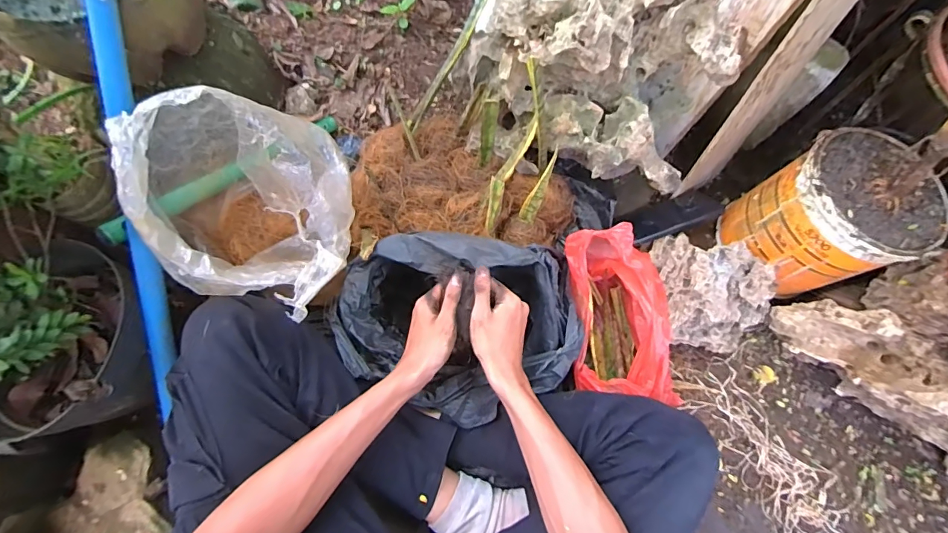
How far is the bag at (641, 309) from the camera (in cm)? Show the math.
Edge pixels: (624, 221), (651, 398)
Actual size ≈ 25.0 cm
Size in the image = √((651 − 624)² + (398 − 221)²) = 179 px
Focal length ≈ 430 px
Depth = focal length × actual size ÷ size in the image = 430 × 25.0 ÷ 179 = 60.1 cm
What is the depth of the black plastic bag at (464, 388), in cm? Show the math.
Edge pixels: (328, 325), (583, 327)
Actual size ≈ 34.9 cm
Size in the image = √((583 − 328)² + (327 − 325)²) = 255 px
Depth = focal length × actual size ÷ size in the image = 430 × 34.9 ÷ 255 = 58.9 cm
